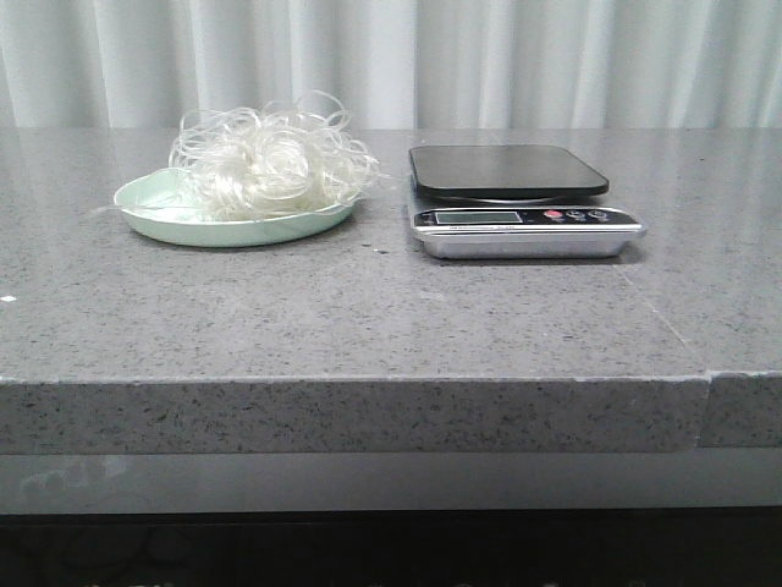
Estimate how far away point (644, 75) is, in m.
0.88
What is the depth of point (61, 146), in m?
0.87
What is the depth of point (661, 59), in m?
0.86
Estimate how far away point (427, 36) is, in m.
0.87
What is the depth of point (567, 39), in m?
0.86
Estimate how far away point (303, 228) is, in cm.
40.5
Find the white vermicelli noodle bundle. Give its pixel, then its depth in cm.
(297, 155), 39.6 cm
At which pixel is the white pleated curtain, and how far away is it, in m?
(65, 64), 0.855 m
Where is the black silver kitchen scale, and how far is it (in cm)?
(472, 202), 42.0 cm
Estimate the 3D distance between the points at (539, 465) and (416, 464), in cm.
6.1
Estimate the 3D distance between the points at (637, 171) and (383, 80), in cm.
41.6
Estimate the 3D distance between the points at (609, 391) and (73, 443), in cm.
23.7
